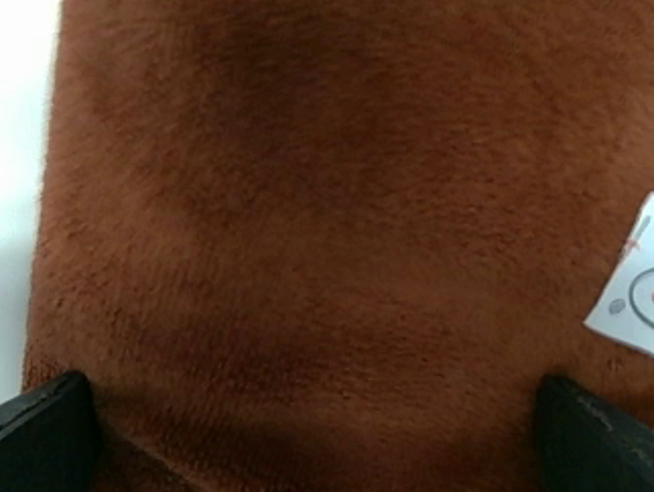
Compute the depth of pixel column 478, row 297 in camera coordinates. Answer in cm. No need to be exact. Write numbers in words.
thirteen centimetres
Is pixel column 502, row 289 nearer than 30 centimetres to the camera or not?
yes
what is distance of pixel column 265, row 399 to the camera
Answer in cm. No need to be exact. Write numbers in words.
thirteen centimetres
